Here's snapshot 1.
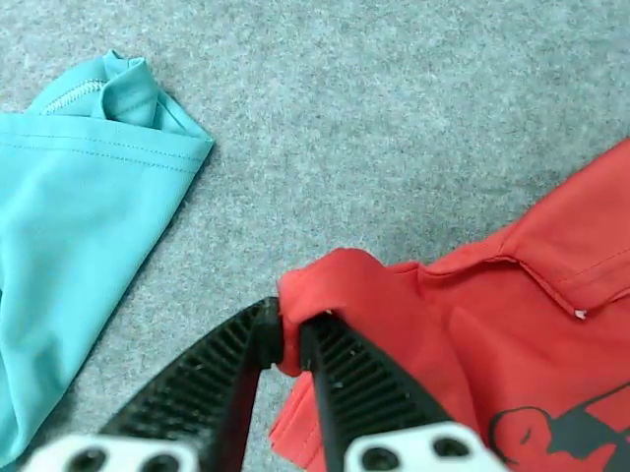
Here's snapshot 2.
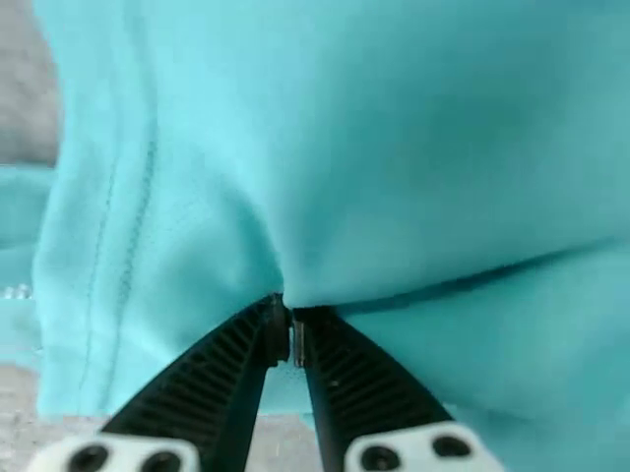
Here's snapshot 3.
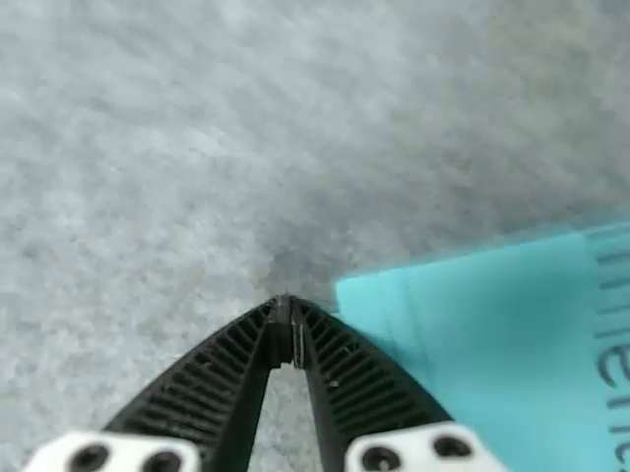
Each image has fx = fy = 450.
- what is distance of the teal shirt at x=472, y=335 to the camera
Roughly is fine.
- 11 centimetres
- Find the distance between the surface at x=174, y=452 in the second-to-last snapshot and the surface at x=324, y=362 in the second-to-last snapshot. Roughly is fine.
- 4 centimetres
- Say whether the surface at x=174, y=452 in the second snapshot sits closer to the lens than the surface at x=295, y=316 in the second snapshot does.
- Yes
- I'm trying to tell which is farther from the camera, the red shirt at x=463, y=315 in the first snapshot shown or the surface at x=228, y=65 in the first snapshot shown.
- The surface at x=228, y=65 in the first snapshot shown
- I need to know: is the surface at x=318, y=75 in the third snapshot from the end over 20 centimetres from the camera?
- Yes
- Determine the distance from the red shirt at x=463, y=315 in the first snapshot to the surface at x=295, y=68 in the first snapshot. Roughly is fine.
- 15 centimetres
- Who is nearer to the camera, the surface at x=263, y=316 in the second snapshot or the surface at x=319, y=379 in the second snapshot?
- The surface at x=319, y=379 in the second snapshot
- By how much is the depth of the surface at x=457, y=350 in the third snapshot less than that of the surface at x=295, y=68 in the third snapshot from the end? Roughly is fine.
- 13 centimetres
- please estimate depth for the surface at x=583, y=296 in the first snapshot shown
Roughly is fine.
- 18 centimetres
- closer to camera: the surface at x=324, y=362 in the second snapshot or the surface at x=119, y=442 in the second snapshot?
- The surface at x=119, y=442 in the second snapshot
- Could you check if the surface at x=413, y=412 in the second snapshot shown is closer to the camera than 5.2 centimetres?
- No
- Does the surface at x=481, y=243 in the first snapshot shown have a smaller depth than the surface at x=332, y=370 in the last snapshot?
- No
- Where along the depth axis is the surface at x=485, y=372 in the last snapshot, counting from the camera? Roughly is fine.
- 11 centimetres
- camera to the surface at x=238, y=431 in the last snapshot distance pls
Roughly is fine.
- 9 centimetres
